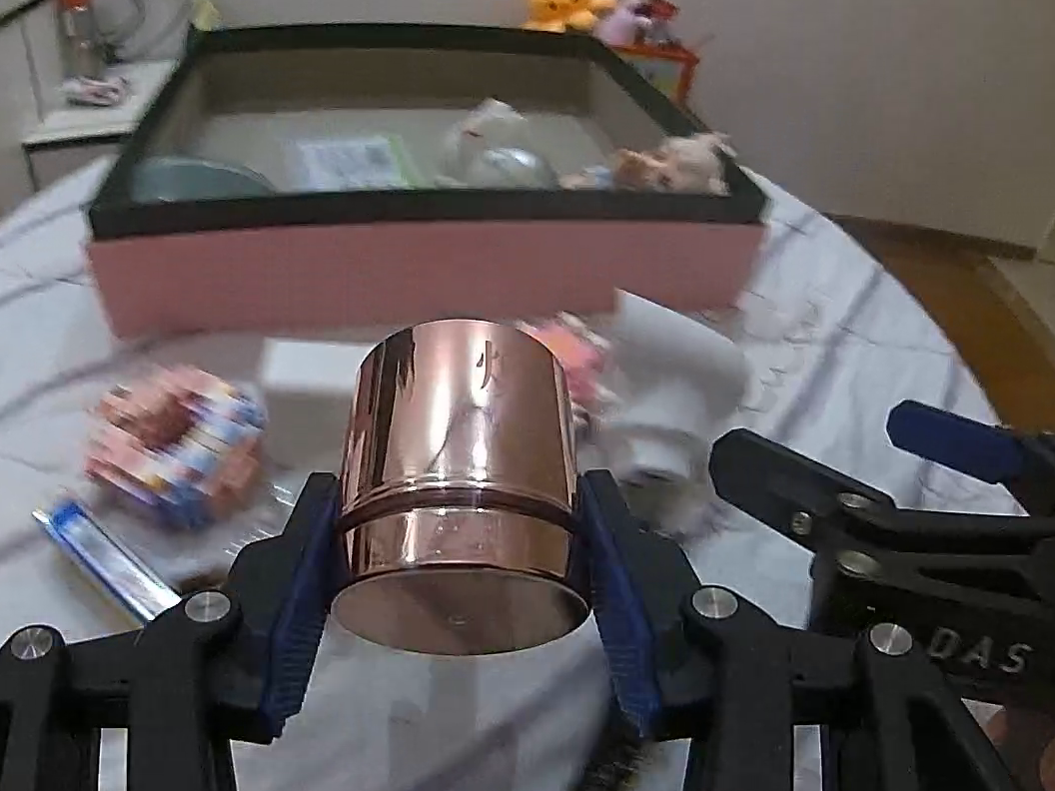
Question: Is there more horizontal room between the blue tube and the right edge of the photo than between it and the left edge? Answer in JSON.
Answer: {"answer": "yes"}

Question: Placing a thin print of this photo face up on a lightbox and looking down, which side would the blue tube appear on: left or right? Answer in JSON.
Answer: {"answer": "left"}

